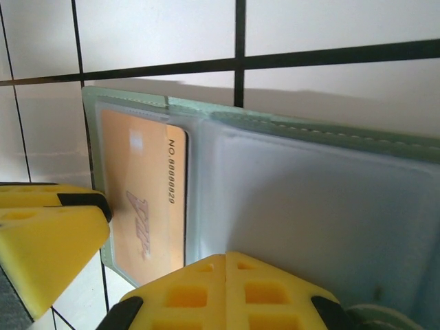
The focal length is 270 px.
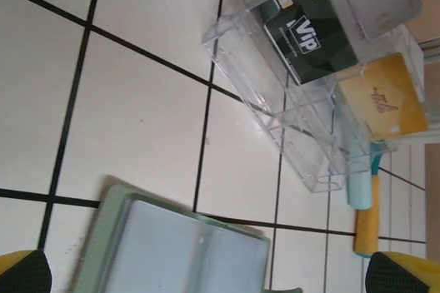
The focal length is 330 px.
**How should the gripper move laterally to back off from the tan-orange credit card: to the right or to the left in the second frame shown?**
left

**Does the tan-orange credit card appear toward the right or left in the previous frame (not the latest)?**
left

